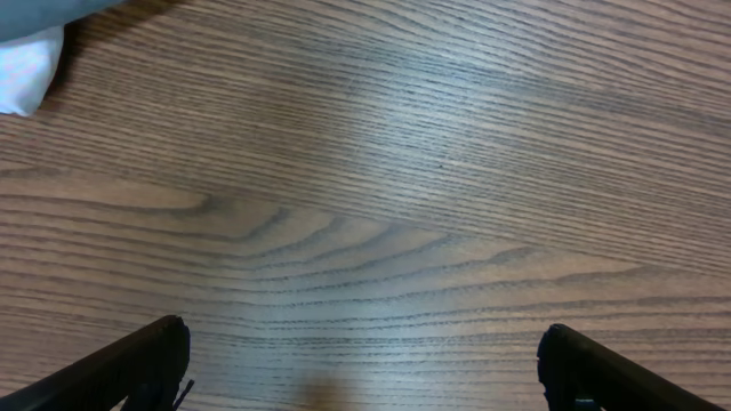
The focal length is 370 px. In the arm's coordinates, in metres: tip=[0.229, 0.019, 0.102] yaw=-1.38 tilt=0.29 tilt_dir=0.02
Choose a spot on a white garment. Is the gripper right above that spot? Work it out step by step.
White garment: at (24, 70)
Going straight down, the gripper lands at: (354, 232)
Gap right in the picture ≈ -0.142 m
Gap up in the picture ≈ 0.079 m
Picture right, in the arm's axes = (cos(yaw), sin(yaw)) = (cos(-1.38), sin(-1.38)) = (0.190, -0.982)
Picture up, in the arm's axes = (-sin(yaw), cos(yaw)) = (0.982, 0.190)
Move = gap right × picture right + gap up × picture up = -0.142 × (0.190, -0.982) + 0.079 × (0.982, 0.190) = (0.051, 0.154) m
New position = tip + move = (0.229, 0.019) + (0.051, 0.154) = (0.280, 0.173) m
Distance to move = √(0.051² + 0.154²) = 0.162 m
Lined up (within 0.02 m)? 0.162 ≥ 0.02, so no
